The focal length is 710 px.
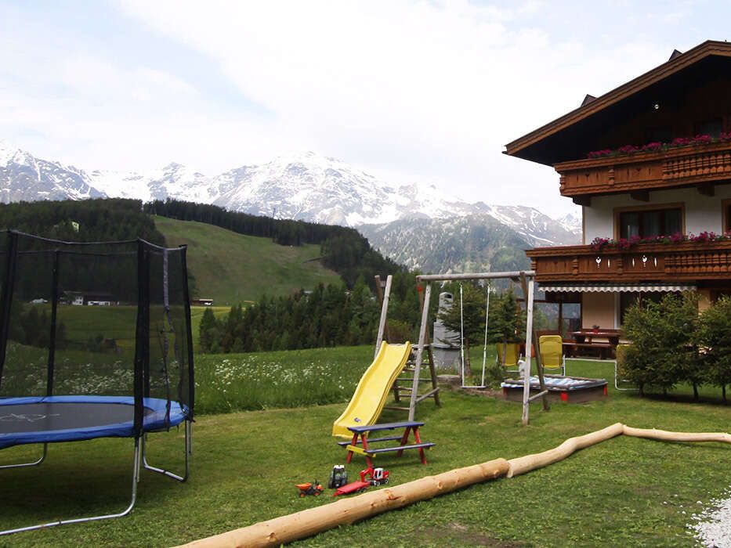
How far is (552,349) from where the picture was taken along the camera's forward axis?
15603 millimetres

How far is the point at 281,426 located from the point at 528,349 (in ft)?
13.5

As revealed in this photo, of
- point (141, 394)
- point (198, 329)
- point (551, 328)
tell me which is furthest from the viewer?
point (198, 329)

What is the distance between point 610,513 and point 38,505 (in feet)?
16.8

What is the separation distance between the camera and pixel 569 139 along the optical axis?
86.5 feet

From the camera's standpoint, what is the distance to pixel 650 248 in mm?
21867

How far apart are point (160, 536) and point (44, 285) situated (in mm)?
4263

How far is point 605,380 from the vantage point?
14.0 metres

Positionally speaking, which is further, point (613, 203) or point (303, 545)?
point (613, 203)

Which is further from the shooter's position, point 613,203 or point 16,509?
point 613,203

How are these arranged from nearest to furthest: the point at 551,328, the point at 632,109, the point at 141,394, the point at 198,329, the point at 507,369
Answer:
the point at 141,394 → the point at 507,369 → the point at 632,109 → the point at 551,328 → the point at 198,329

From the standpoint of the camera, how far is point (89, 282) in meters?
8.52

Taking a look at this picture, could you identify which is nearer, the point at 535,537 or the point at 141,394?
the point at 535,537

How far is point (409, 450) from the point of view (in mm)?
9327

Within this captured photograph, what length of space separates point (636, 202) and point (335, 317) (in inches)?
2020

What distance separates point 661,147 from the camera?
71.9 feet

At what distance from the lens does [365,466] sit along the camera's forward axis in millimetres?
8564

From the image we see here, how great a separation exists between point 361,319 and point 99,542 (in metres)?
63.9

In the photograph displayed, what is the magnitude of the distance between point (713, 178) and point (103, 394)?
60.0 feet

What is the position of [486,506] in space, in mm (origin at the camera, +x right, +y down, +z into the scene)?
(1070, 2041, 6129)

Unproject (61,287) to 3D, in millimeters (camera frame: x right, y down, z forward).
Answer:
(-3447, 162, 8996)

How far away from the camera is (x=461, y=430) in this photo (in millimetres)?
10817

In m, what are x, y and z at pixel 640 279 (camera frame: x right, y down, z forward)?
(9.04, 0.20, 22.16)
